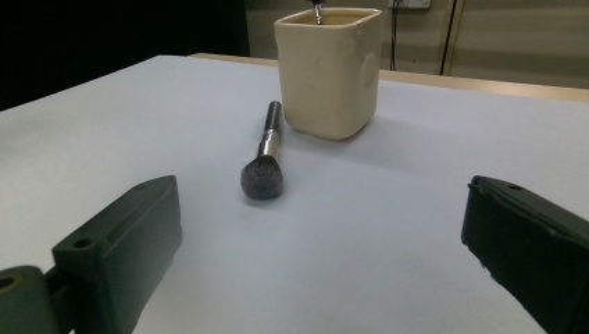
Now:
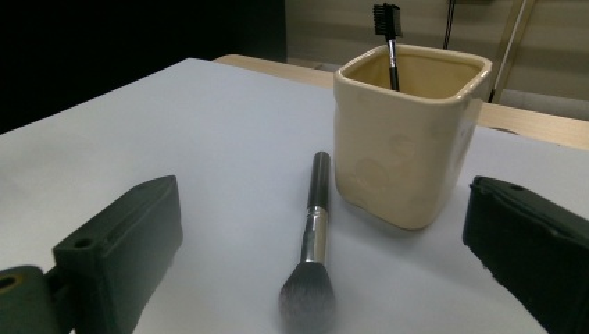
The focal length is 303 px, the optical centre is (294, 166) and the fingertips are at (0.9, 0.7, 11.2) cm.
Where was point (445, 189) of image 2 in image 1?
[362, 106]
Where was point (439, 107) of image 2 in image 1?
[340, 30]
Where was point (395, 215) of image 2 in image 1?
[328, 129]
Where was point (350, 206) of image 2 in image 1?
[297, 133]
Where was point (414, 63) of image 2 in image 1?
[334, 20]
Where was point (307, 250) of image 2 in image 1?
[263, 149]
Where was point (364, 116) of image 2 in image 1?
[295, 47]
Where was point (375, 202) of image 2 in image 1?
[313, 121]
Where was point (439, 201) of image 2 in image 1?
[359, 114]
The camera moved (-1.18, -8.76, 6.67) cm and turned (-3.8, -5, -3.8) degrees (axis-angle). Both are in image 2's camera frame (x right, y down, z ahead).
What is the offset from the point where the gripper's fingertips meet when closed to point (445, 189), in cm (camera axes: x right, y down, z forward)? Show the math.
Same point in image 1: (362, 106)
Lens distortion: small
With the camera's turn undone = (362, 106) rotated by (3.8, 5, 3.8) degrees = (396, 89)
Parallax in y = 89 - 189 = -100 px
Pixels from centre = 89 - 166 = -77 px
Depth = (focal length * move down - pixels from centre * move ahead) / parallax = (303 * (-8.76) - (-77) * 6.67) / (-100) = (-2654.28 - (-513.59)) / (-100) = -2140.69 / (-100) = 21.4 cm
Right of the camera: about 10.8 cm
Down from the camera: about 1.7 cm
Offset = (right, down, depth) - fingertips = (10.8, 1.7, 21.4) - (0.9, 0.7, 11.2) = (9.9, 1.0, 10.2) cm
Between the fingers? no
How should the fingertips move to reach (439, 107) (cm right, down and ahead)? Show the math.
Same point in image 1: (340, 30)
Lens distortion: small
With the camera's turn undone = (340, 30) rotated by (3.8, 5, 3.8) degrees = (380, 7)
Parallax in y = 7 - 107 = -100 px
Pixels from centre = 7 - 166 = -159 px
Depth = (focal length * move down - pixels from centre * move ahead) / parallax = (303 * (-8.76) - (-159) * 6.67) / (-100) = (-2654.28 - (-1060.53)) / (-100) = -1593.75 / (-100) = 15.9 cm
Right of the camera = (x - centre x) * depth / focal length = (439 - 294) * 15.9 / 303 = 7.6 cm
Down from the camera = (y - centre y) * depth / focal length = (107 - 166) * 15.9 / 303 = -3.1 cm
Offset = (right, down, depth) - fingertips = (7.6, -3.1, 15.9) - (0.9, 0.7, 11.2) = (6.7, -3.8, 4.7) cm
Between the fingers? no
